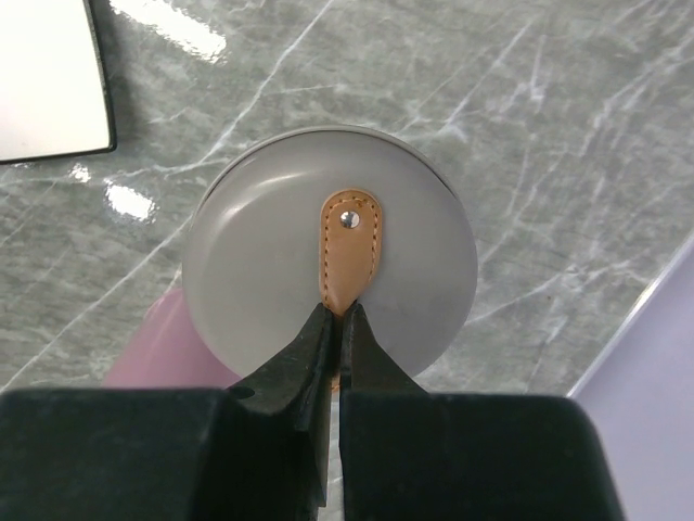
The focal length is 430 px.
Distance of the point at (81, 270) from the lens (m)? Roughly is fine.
0.32

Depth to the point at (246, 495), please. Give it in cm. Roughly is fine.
4

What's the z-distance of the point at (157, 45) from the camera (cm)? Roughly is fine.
28

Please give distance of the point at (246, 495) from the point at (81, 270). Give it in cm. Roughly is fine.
34

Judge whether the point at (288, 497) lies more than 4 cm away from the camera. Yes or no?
yes

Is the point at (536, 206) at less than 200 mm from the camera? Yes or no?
no

